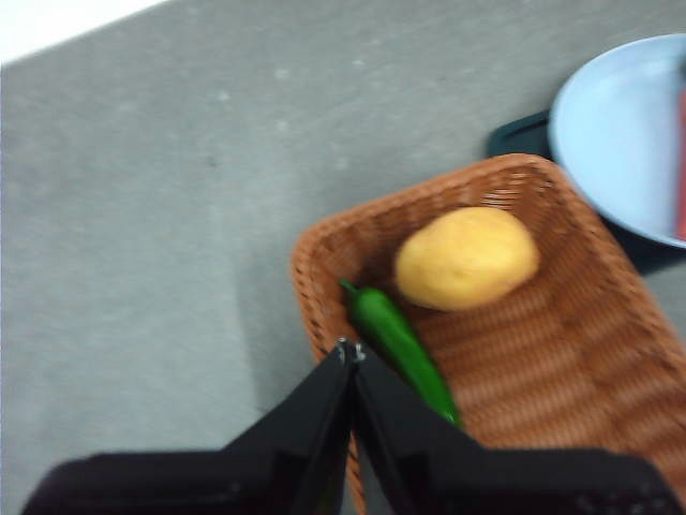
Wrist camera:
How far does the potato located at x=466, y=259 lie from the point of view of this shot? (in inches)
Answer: 12.0 in
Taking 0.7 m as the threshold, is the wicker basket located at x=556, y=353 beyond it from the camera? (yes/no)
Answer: no
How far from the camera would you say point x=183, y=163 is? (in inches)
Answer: 19.2 in
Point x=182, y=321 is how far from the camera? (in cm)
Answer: 40.6 cm
